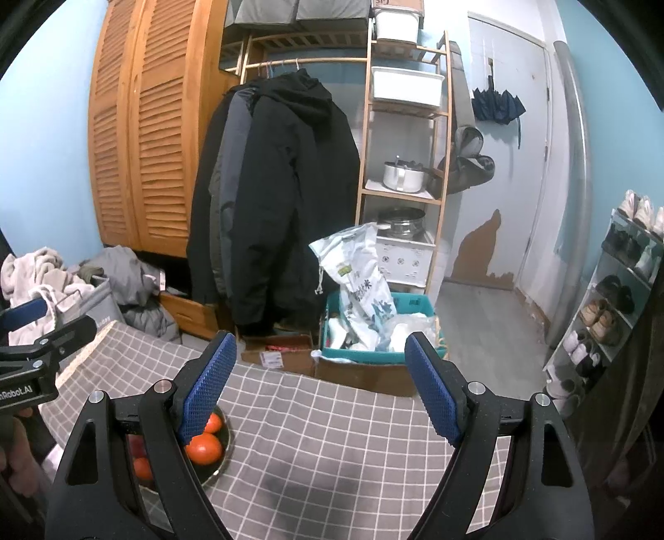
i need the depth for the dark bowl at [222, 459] 316 mm
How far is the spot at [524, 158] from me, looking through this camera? 1185 mm
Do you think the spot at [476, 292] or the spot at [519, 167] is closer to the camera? the spot at [519, 167]
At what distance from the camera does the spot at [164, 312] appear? 1001 mm
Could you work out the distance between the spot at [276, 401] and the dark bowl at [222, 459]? 167 mm
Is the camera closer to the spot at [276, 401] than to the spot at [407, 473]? no
